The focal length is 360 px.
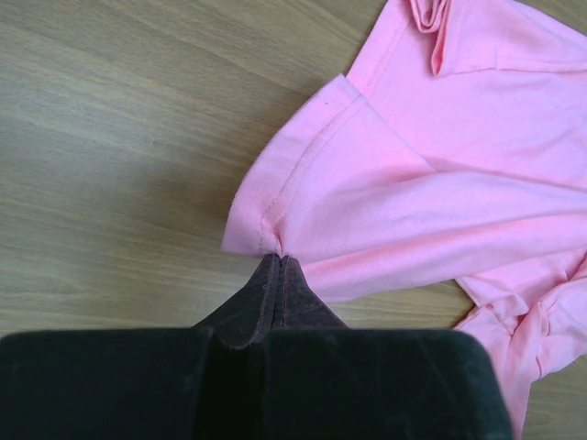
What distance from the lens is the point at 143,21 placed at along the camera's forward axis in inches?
7.47

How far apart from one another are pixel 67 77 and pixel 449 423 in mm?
218

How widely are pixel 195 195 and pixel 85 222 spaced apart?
60 millimetres

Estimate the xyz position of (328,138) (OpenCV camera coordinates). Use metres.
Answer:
(0.020, -0.052, 0.217)

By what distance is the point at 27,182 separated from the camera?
0.586ft

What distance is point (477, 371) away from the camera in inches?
1.26

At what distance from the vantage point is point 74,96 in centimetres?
18.2

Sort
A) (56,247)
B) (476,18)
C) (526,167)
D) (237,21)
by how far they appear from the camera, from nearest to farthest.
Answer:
(56,247), (237,21), (476,18), (526,167)

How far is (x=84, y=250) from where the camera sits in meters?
0.193

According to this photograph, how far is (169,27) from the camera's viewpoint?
195 millimetres

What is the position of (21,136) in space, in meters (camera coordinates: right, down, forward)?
(-0.136, -0.044, 0.175)

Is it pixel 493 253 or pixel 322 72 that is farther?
pixel 493 253

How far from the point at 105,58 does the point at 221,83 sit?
0.061 m

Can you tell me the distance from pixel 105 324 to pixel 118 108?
0.392 feet

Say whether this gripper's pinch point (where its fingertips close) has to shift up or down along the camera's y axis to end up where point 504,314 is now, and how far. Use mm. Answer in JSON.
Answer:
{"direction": "down", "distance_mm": 64}

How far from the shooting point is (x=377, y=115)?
0.784 ft

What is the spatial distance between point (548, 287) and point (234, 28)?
35.0 centimetres

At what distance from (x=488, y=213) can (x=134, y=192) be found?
0.247 metres

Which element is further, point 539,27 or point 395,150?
point 539,27

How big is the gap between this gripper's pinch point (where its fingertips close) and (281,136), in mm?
87

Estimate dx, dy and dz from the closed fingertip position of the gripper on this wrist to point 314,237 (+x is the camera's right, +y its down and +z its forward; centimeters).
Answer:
(1.6, -0.9, 6.1)

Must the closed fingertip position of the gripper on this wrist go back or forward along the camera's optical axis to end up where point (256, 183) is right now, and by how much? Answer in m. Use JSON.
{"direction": "forward", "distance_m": 0.040}

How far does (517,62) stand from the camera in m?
0.283

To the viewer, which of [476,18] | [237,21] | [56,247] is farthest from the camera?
[476,18]

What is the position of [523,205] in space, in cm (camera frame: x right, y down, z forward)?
(18.4, -1.6, 28.7)

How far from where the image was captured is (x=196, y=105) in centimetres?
20.6

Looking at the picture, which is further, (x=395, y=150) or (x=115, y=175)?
(x=395, y=150)
